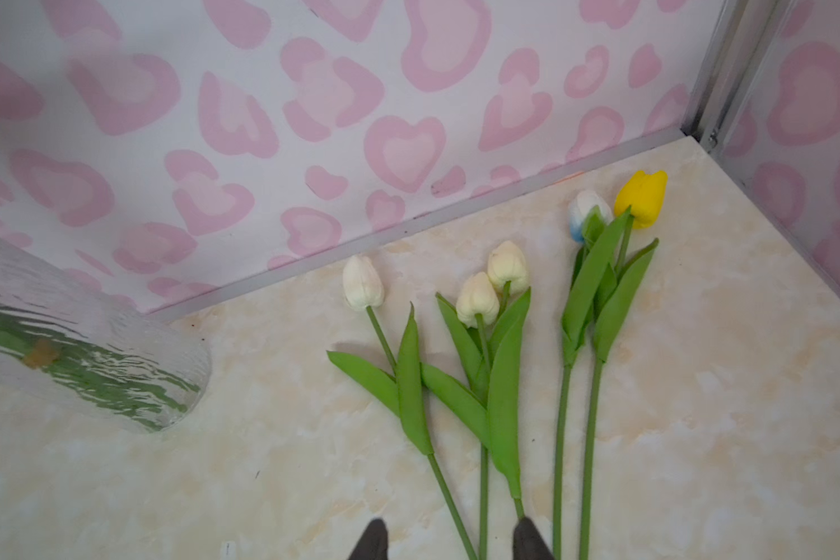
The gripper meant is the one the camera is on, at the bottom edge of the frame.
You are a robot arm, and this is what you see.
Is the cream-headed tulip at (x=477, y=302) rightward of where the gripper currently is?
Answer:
yes
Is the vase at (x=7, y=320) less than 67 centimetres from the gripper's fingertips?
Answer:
yes
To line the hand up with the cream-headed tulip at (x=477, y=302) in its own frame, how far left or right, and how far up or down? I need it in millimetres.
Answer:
Move the gripper 26 millimetres to the right and 25 millimetres down.
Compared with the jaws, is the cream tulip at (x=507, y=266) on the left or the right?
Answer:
That's right.
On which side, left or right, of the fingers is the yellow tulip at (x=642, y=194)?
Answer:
Right, judging by the image.
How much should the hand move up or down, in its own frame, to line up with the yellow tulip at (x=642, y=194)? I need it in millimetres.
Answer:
The TCP, moving up or down in the tool frame to center on the yellow tulip at (x=642, y=194), needs to go 41 millimetres up.
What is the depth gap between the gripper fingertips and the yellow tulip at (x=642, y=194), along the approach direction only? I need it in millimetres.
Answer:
The yellow tulip at (x=642, y=194) is 247 millimetres ahead.
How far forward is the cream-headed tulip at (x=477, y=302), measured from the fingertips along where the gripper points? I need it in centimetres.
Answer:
19.9 centimetres or so.
